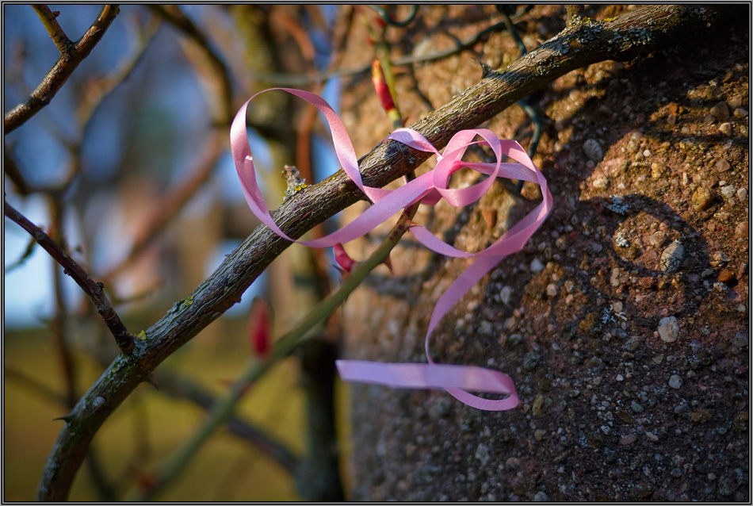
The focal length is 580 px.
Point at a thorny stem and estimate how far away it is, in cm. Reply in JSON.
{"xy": [277, 355], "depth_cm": 16.8}
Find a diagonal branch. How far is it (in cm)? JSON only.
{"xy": [342, 195], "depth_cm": 15.4}
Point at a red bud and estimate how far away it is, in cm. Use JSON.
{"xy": [260, 327], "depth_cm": 18.8}
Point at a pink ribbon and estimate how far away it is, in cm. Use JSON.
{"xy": [394, 205], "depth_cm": 15.0}
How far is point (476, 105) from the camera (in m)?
0.156
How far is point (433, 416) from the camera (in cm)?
19.7
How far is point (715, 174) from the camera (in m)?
0.160
